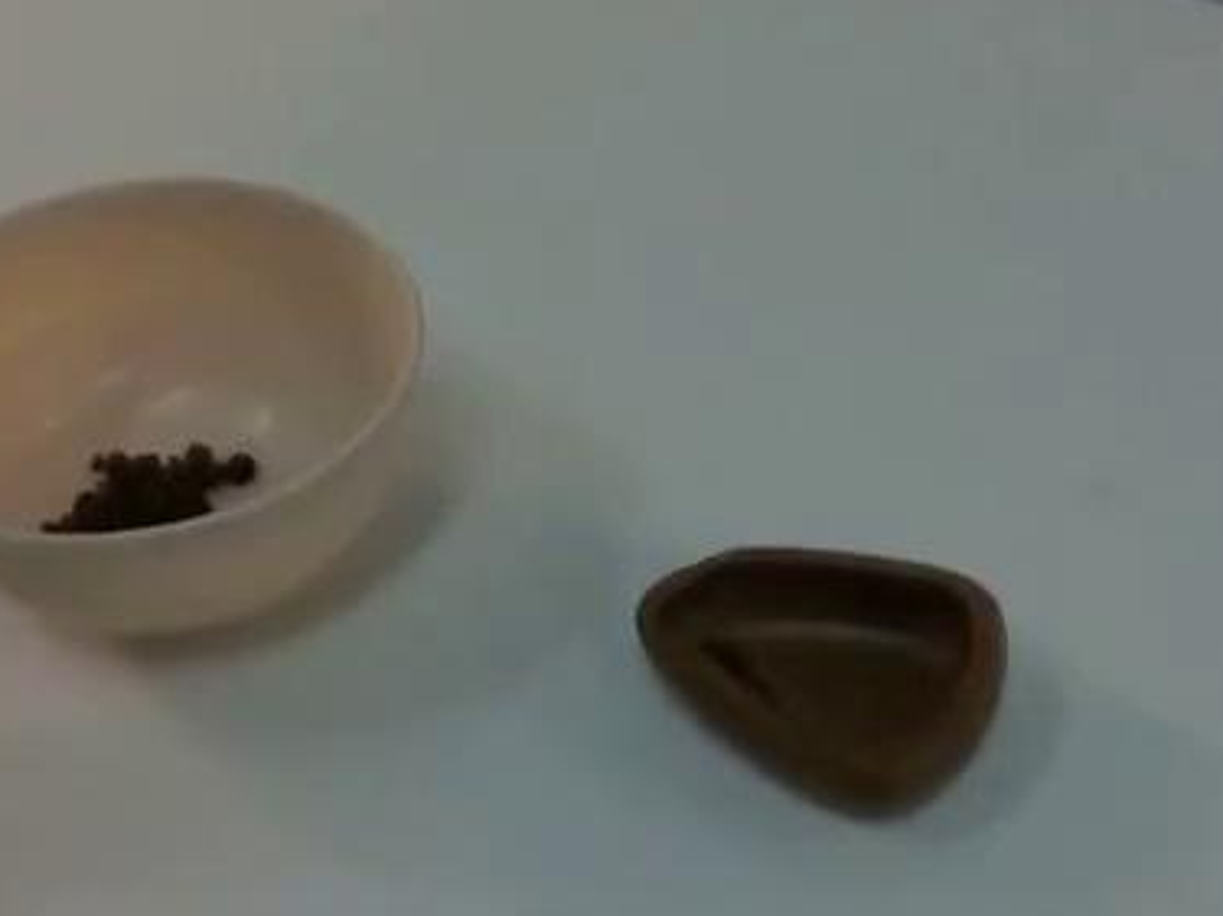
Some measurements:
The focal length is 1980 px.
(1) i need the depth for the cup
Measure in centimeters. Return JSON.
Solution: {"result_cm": 50.7}
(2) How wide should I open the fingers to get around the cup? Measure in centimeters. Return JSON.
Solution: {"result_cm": 6.4}
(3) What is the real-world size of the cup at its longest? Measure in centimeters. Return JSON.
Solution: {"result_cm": 9.1}
